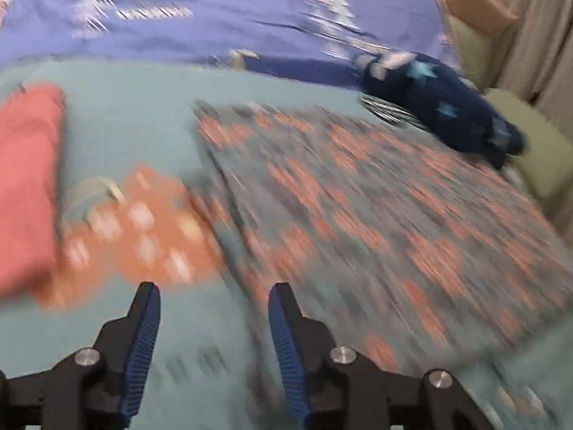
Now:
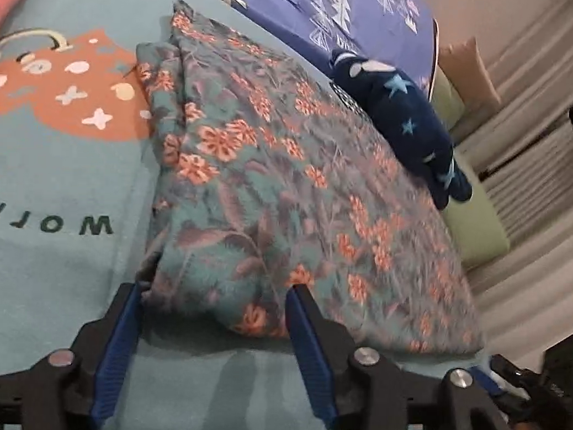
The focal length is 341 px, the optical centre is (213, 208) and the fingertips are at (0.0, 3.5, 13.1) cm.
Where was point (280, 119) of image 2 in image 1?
[327, 196]
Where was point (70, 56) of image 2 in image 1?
[129, 203]
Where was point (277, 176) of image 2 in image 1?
[339, 265]
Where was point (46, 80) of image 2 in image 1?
[120, 239]
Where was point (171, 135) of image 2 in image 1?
[244, 264]
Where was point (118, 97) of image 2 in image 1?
[187, 236]
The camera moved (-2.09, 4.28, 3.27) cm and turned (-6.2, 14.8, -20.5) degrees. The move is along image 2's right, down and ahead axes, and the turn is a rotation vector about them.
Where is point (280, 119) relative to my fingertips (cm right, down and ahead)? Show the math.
In image 1: (327, 196)
Lens distortion: too large to triangulate
Depth ≈ 21.0 cm
Right of the camera ≈ 4.3 cm
Down from the camera ≈ -5.7 cm
Offset = (right, down, depth) - fingertips = (4.3, -5.7, 21.0) - (0.0, 3.5, 13.1) = (4.3, -9.2, 7.9) cm
Between the fingers? no
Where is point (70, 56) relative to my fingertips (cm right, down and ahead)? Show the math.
In image 1: (129, 203)
Lens distortion: too large to triangulate
Depth ≈ 20.6 cm
Right of the camera ≈ -9.9 cm
Down from the camera ≈ -10.6 cm
Offset = (right, down, depth) - fingertips = (-9.9, -10.6, 20.6) - (0.0, 3.5, 13.1) = (-9.9, -14.1, 7.5) cm
Between the fingers? no
